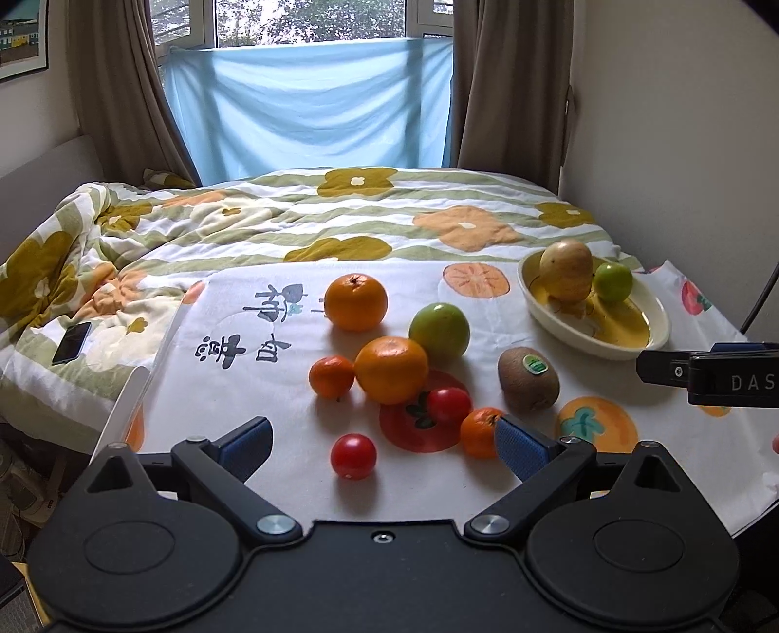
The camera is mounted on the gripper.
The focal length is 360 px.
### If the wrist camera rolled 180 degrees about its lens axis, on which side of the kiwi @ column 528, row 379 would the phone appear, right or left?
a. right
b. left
a

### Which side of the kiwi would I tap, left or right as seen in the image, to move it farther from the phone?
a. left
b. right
a

